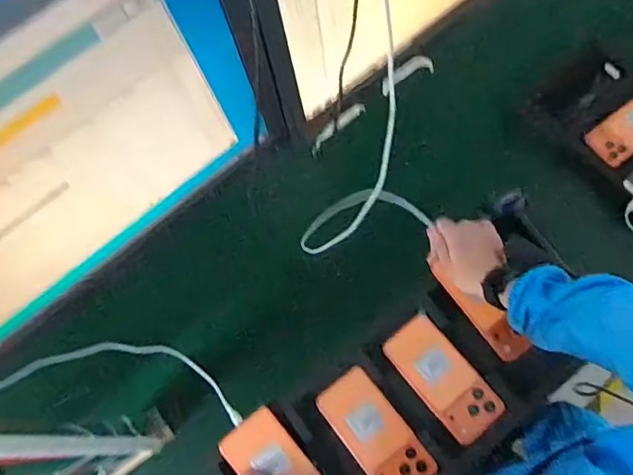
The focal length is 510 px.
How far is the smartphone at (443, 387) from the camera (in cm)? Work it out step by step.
Edge pixels: (399, 329), (487, 430)
Actual span parallel to the image plane ≈ 17.5 cm
Span in the image = √((487 - 399)² + (430 - 329)²) = 134 px
Depth = focal length · actual span / span in the image = 510 · 17.5 / 134 = 66.6 cm
